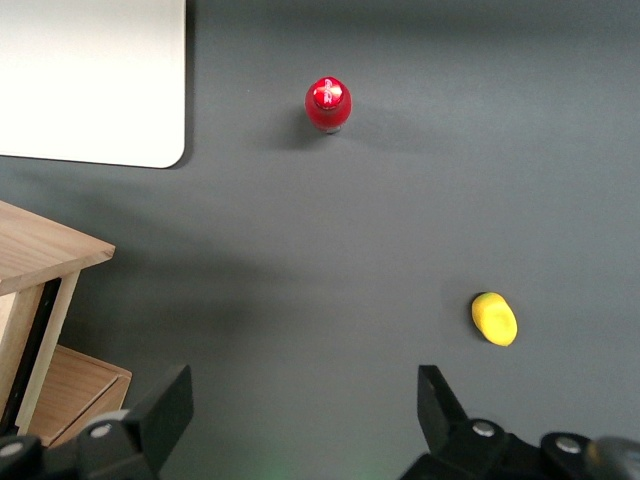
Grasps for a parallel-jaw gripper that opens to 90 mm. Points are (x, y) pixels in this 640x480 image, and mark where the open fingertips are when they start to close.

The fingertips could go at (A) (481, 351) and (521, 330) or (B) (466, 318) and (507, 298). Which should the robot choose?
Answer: B

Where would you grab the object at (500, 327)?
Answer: [[469, 327], [512, 306]]

